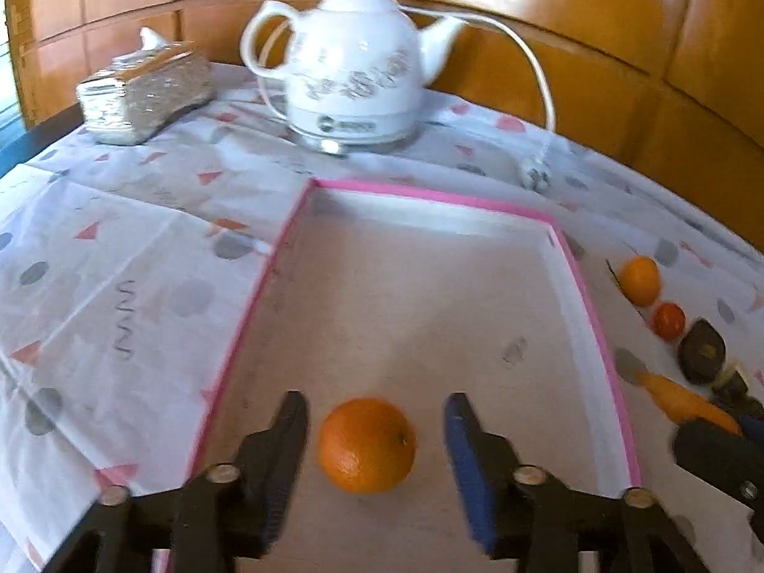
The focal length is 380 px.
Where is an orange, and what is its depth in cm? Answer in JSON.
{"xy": [367, 445], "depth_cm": 11.6}
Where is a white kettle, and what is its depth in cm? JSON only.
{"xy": [356, 67], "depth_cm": 30.0}
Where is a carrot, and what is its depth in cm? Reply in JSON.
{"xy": [681, 398], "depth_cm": 18.1}
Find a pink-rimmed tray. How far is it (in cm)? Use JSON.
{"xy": [501, 308], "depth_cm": 22.9}
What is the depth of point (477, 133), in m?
0.423
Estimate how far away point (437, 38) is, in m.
0.315
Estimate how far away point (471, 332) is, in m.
0.213
